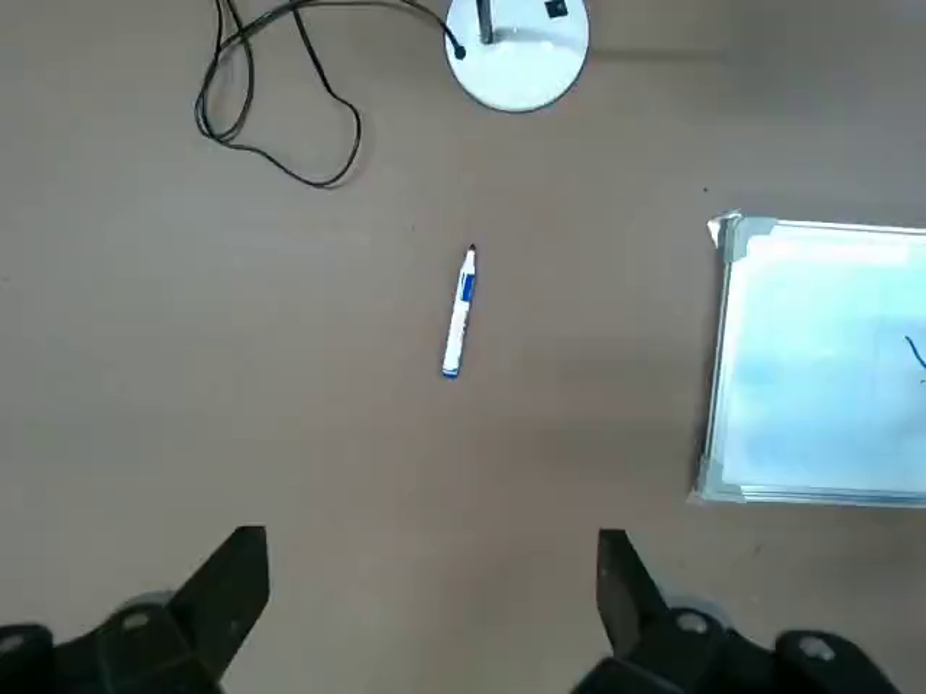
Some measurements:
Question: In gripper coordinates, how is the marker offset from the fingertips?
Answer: right: 0.004 meters, then up: 0.079 meters, then forward: 0.419 meters

